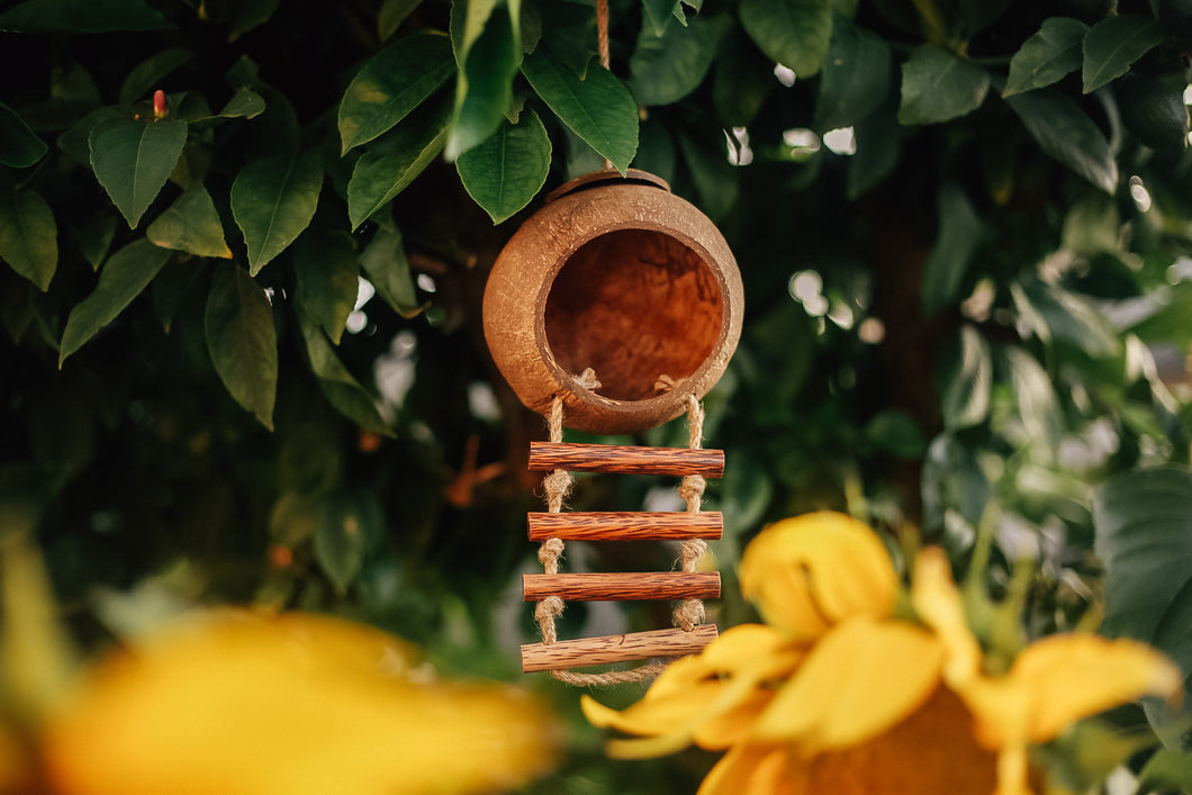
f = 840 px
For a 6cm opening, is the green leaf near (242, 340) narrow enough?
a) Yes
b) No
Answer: a) Yes
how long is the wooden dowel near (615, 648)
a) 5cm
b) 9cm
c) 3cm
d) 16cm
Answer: b) 9cm
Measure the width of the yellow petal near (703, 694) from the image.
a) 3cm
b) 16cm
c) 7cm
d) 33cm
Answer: a) 3cm
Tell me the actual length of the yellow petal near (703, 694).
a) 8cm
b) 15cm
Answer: a) 8cm
